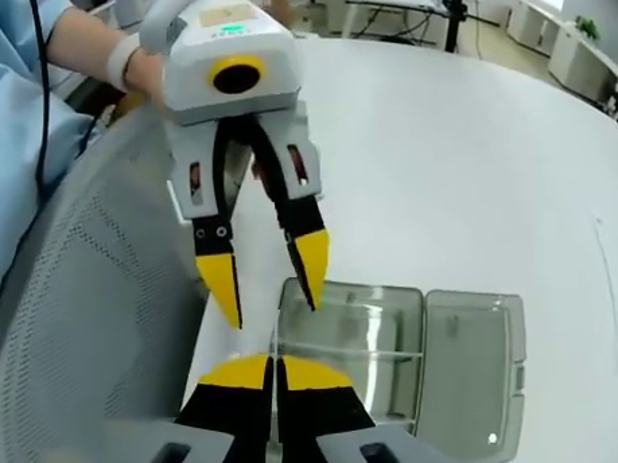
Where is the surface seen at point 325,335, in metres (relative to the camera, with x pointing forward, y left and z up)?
(0.247, -0.016, -0.094)

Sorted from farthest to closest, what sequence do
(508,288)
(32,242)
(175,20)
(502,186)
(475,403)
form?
(502,186)
(508,288)
(475,403)
(32,242)
(175,20)

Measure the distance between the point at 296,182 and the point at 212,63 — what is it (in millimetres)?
85

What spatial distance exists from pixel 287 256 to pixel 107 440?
276 millimetres

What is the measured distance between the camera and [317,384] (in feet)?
0.273

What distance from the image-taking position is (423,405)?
0.184m

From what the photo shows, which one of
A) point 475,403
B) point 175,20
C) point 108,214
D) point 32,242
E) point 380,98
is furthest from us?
point 380,98

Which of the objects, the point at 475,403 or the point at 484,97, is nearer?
the point at 475,403

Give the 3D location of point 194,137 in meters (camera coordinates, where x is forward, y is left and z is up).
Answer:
(0.153, 0.067, 0.056)

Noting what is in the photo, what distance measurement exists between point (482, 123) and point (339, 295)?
402 millimetres

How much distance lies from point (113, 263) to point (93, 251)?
0.083 feet

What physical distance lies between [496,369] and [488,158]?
0.982ft

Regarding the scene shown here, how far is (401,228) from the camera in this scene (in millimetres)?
303

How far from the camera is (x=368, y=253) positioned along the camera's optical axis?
28.9 cm

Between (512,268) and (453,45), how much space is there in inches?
30.87

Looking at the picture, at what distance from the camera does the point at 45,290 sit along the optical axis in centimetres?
15.2

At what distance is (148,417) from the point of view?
222 mm

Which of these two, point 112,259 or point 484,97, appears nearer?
point 112,259

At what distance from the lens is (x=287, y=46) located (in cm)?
10.9

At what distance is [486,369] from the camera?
0.644ft

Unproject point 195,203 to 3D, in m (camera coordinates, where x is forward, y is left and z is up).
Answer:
(0.153, 0.064, 0.016)

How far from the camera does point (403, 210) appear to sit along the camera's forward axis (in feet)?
1.035

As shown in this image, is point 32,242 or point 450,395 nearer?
point 32,242
